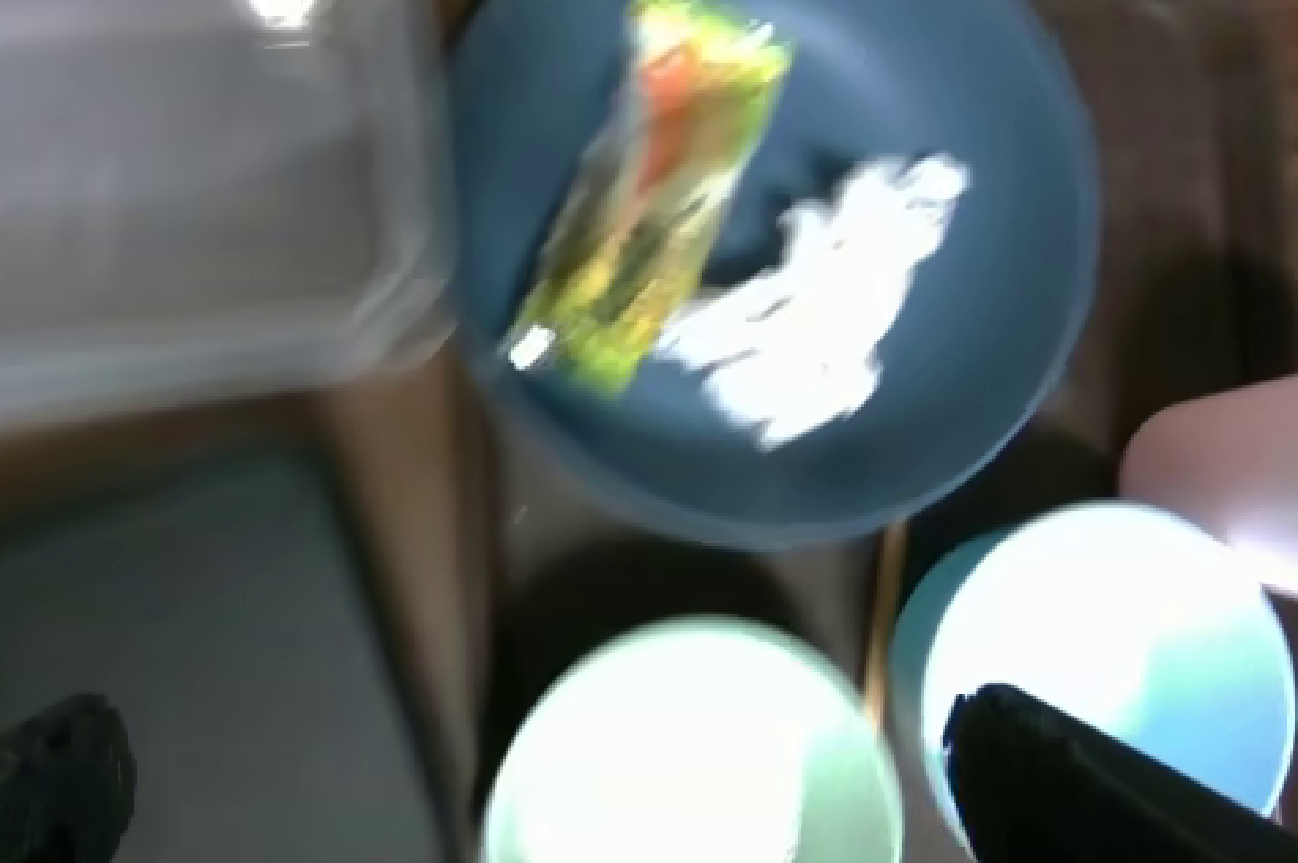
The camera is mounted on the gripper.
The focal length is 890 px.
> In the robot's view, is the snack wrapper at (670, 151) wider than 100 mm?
nope
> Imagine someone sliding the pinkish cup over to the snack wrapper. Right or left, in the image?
left
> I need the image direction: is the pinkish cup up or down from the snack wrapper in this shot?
down
